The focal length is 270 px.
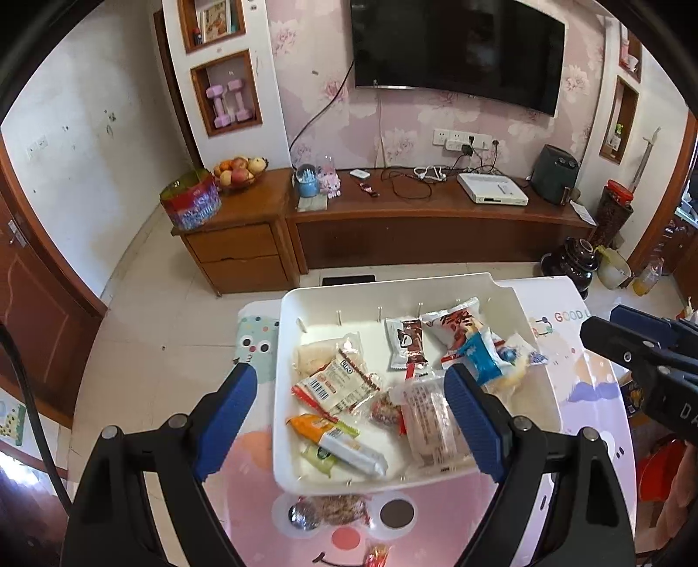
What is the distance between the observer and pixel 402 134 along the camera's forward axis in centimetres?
116.3

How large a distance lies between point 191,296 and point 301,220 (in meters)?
0.803

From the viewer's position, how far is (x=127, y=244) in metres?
1.612

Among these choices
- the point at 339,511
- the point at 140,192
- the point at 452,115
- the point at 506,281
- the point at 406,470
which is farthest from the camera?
the point at 140,192

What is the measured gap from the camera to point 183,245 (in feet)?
5.416

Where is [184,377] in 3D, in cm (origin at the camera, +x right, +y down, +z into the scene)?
(-76.3, 38.5, 105.1)

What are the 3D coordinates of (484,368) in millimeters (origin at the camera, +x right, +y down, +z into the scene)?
(151, 80, 260)

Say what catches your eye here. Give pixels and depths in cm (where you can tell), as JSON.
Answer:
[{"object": "red candy", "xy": [378, 556]}, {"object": "brown snack", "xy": [340, 510], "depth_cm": 22.8}, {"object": "foil ball", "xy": [303, 515], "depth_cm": 23.8}, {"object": "wooden TV cabinet", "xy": [436, 218], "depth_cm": 111.0}, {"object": "white tray", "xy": [393, 288], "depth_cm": 35.2}, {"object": "clear cracker pack", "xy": [428, 419]}]

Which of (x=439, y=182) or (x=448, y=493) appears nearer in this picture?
(x=448, y=493)

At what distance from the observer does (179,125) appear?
201.9 cm

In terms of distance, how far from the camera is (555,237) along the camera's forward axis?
3.765 feet

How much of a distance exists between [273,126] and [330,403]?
1200 millimetres

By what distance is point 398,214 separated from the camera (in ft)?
3.572

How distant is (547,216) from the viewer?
105.0 centimetres

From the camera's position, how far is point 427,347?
374mm

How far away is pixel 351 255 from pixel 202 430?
4.171 feet

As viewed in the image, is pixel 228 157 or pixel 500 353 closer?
pixel 500 353

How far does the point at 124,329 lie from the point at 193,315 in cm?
58.4
